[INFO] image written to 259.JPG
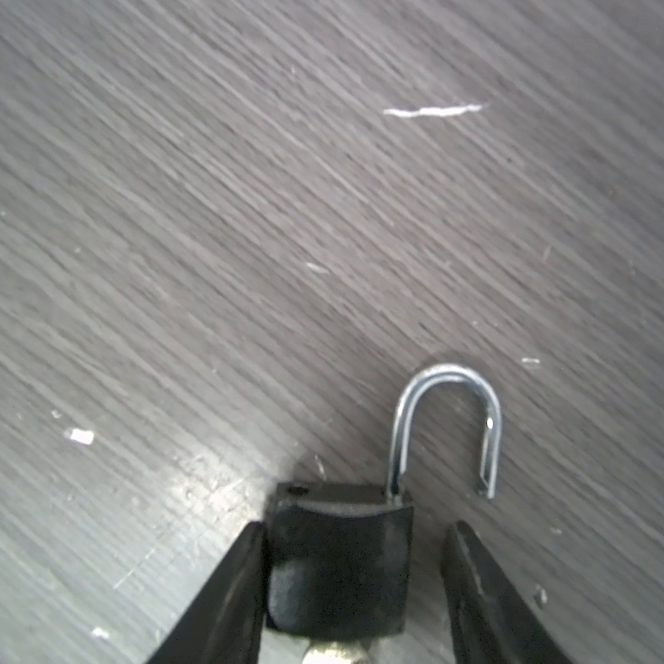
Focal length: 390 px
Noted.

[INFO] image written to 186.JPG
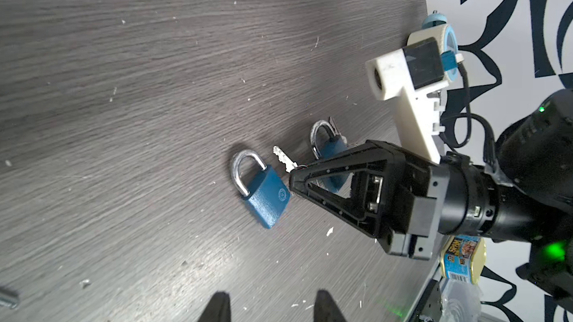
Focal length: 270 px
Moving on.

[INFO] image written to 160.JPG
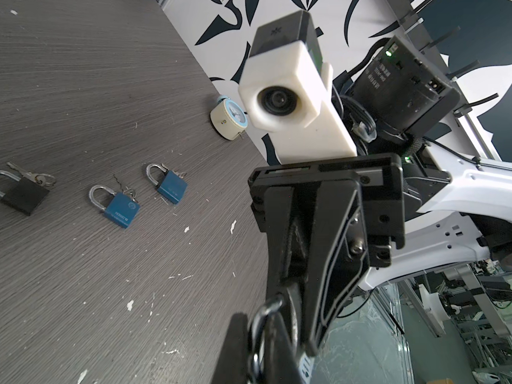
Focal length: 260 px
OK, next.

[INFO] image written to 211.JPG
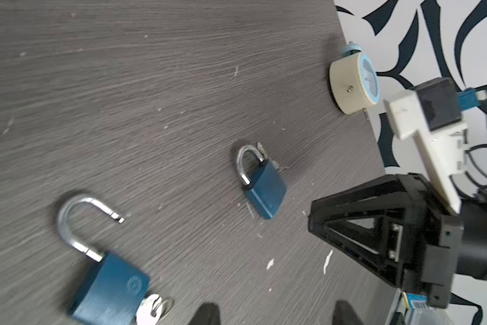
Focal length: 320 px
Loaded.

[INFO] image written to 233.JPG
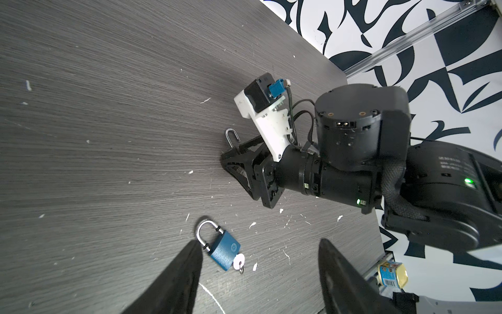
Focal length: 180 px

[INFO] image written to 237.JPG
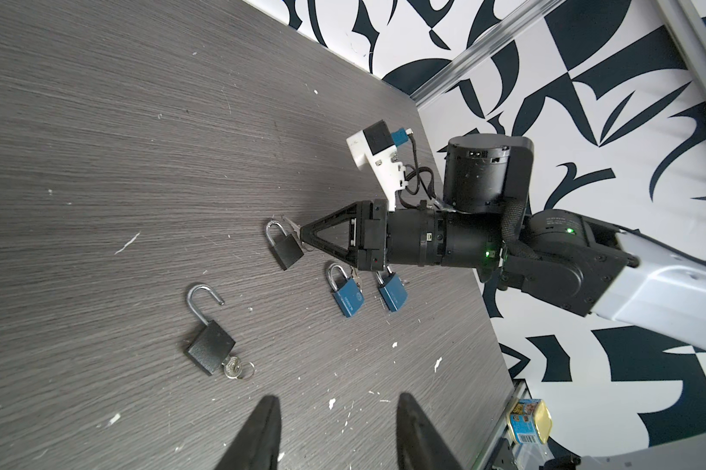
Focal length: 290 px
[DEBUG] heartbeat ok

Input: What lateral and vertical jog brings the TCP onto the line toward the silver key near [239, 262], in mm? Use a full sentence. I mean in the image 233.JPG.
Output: Pointing the fingers straight at the silver key near [239, 262] calls for a shift of 25 millimetres to the left and 175 millimetres down.
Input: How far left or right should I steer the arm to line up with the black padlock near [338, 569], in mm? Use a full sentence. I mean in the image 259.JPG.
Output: To be in line with the black padlock near [338, 569], the fingertips should slide 3 millimetres to the left.
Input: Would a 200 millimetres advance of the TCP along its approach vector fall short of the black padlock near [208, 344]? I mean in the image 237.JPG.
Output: nope
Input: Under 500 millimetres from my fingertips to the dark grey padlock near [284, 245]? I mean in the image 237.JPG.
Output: yep
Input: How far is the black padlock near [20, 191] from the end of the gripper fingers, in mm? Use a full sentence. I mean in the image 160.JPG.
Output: From the fingertips, the distance to the black padlock near [20, 191] comes to 306 millimetres.
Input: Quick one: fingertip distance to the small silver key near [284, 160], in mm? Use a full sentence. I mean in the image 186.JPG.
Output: The gap between the jaw tips and the small silver key near [284, 160] is about 164 millimetres.
